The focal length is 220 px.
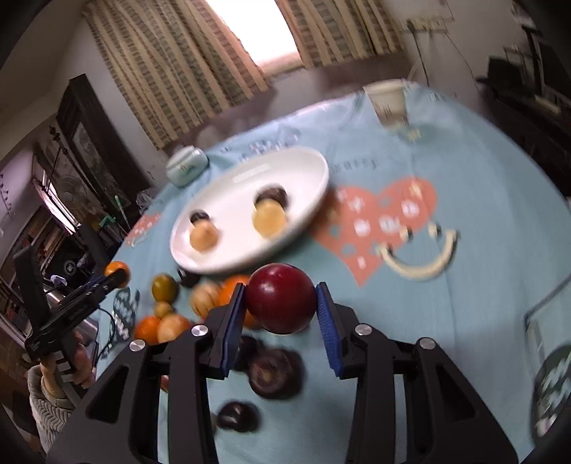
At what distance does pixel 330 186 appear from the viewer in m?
0.291

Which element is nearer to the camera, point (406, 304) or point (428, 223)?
point (406, 304)

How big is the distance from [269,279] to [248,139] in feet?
1.955

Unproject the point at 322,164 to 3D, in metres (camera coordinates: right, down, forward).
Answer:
(0.053, -0.092, 0.284)

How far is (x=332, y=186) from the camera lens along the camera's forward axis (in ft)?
0.946

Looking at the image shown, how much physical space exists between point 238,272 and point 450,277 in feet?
0.714

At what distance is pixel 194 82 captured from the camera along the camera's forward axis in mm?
869

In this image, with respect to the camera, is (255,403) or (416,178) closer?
(255,403)

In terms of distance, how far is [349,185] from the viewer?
274mm

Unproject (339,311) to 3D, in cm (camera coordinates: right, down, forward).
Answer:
(2.5, 3.4, 8.9)

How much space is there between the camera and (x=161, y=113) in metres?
1.014

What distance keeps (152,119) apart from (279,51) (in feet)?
2.934

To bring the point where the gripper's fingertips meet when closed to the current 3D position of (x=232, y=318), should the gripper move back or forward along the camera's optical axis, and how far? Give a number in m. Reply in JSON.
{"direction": "back", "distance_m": 0.044}

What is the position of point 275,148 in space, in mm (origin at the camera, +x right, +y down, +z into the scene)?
(-16, -197, 484)

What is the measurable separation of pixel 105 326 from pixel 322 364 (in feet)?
1.378

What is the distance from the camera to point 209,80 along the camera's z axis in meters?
0.812

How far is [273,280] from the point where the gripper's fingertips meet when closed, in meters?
0.031

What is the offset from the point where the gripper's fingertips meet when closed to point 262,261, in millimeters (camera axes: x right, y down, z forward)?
(-24, -5, 113)

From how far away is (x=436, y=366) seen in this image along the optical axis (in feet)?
0.158

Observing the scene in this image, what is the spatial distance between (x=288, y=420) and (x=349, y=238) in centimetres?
17.7

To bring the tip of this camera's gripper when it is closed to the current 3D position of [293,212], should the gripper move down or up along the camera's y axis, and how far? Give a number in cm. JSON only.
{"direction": "up", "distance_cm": 6.3}

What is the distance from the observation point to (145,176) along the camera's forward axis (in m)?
1.537

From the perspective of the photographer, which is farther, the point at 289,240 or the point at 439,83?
the point at 439,83

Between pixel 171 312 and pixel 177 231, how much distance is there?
0.137 meters

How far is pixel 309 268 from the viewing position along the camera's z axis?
0.213 m

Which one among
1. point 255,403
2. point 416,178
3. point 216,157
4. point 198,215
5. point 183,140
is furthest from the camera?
point 183,140

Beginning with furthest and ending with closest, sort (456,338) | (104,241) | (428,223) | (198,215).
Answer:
1. (104,241)
2. (198,215)
3. (428,223)
4. (456,338)
